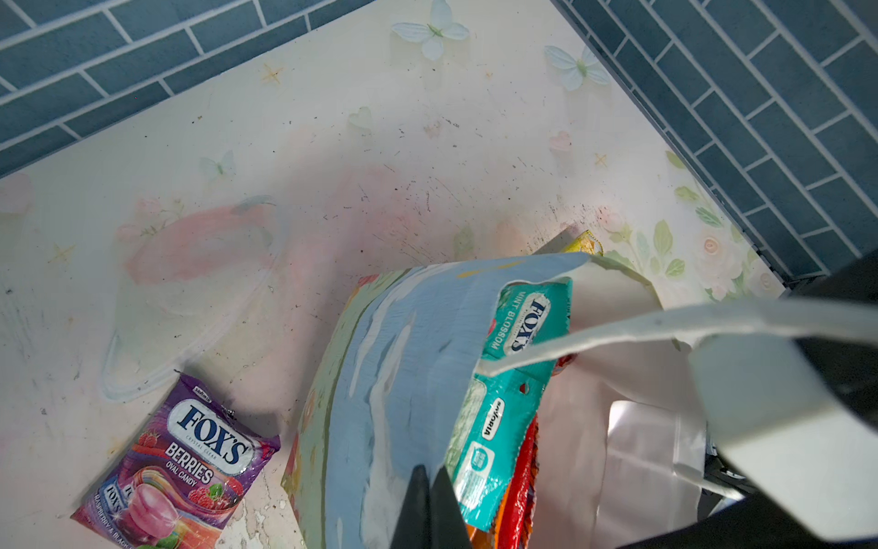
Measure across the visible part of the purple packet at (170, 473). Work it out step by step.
Actual span: about 12.2 cm
Edges: (131, 446), (230, 516)
Apparent span = sqrt((230 - 131)^2 + (516 - 446)^2) = 121 px
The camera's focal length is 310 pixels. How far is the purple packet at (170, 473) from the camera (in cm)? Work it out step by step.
Distance from the camera = focal length * actual span / apparent span = 310 * 12.2 / 121 = 31.3 cm
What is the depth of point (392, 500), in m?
0.092
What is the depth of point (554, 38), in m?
0.497
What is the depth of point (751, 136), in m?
0.452
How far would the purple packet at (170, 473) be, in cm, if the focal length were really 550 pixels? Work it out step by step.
Distance from the camera = focal length * actual span / apparent span = 550 * 12.2 / 121 = 55.5 cm
